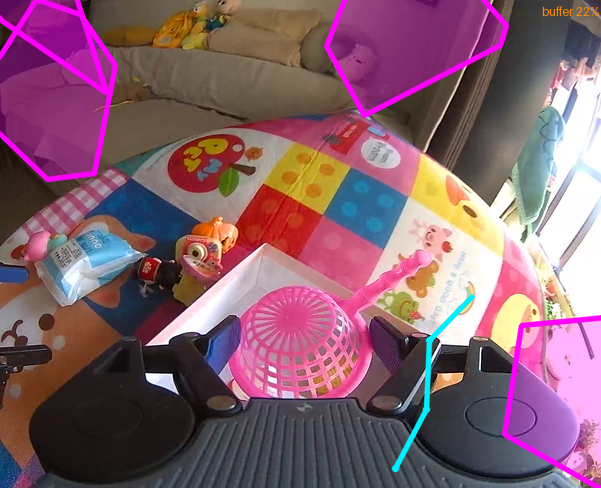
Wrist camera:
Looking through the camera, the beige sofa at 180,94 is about 1.095 m away.
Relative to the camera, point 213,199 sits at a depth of 0.384 m.
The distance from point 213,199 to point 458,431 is 0.395 m.
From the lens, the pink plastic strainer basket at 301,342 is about 0.116 m away.
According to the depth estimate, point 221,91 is 1.038 m from the camera.
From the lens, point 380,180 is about 0.415 m away.
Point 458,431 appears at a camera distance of 0.044 m.
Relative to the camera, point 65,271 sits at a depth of 0.209 m.
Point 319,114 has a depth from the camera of 0.532 m.
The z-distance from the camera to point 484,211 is 0.440 m.
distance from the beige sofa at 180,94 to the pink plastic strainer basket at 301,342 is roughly 1.398 m
